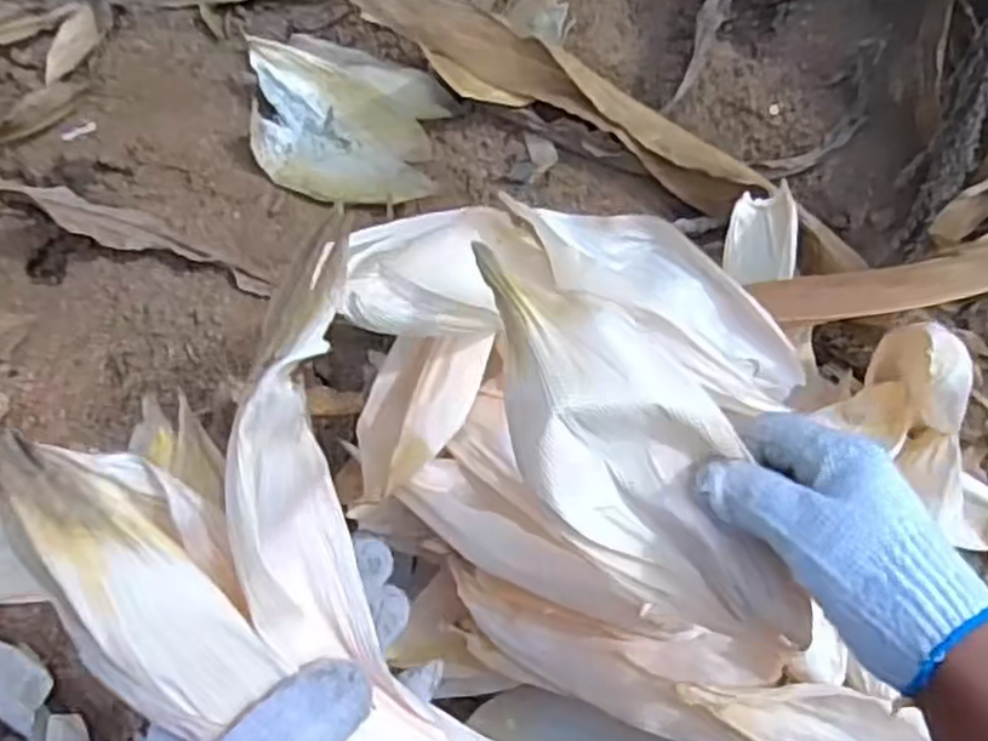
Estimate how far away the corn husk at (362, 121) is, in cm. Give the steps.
Endpoints: (249, 115), (452, 115)
Physical size: about 18.5 cm
Apparent size = 452 - 249 = 203 px
Focal length: about 860 px
Depth = focal length * physical size / apparent size = 860 * 18.5 / 203 = 78.4 cm
